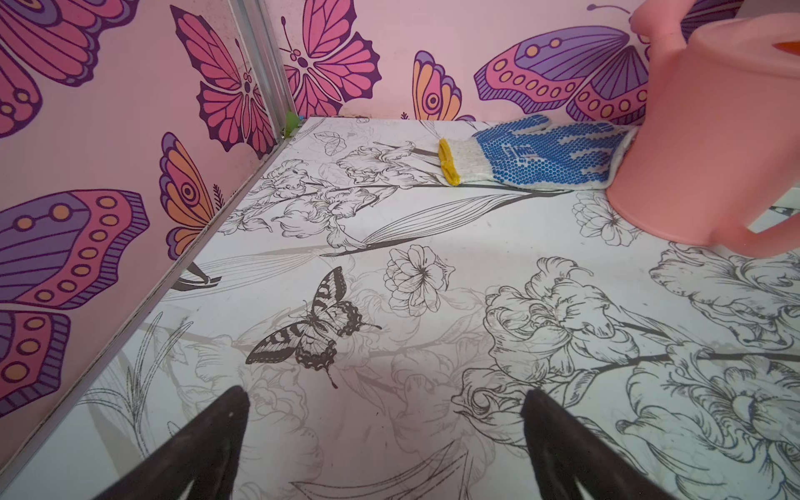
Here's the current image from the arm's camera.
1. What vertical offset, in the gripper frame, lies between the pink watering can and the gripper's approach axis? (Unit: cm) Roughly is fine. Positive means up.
6
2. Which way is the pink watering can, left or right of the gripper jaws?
right
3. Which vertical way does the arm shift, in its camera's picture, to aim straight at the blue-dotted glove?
up
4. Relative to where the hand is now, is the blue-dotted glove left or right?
right
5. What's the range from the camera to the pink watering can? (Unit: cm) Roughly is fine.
18
